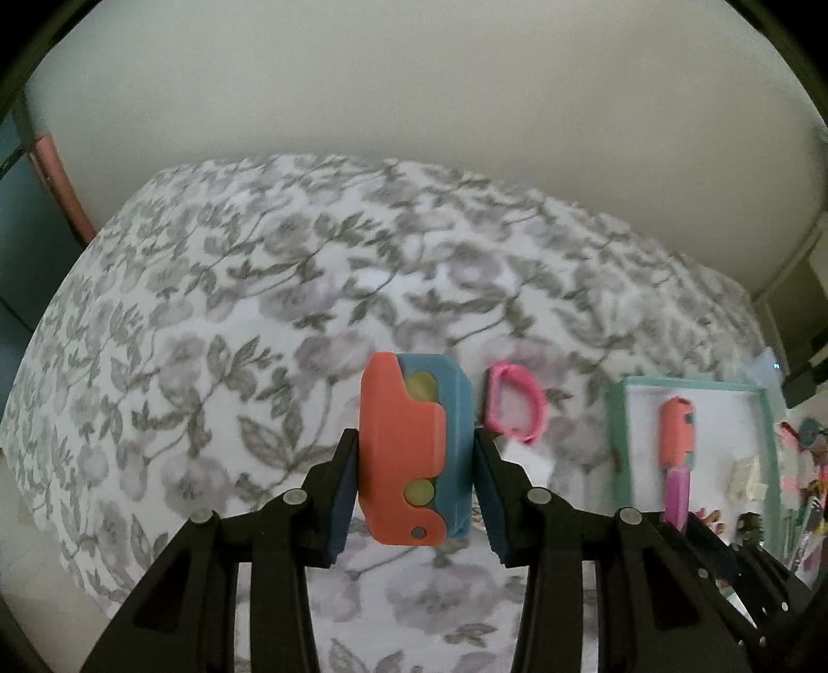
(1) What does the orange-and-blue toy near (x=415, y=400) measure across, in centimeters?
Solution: 4
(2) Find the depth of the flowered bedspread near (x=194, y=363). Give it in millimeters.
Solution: 246
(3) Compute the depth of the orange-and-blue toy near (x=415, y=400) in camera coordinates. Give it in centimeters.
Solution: 11
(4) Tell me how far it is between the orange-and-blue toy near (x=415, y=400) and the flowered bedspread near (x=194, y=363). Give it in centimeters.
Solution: 25
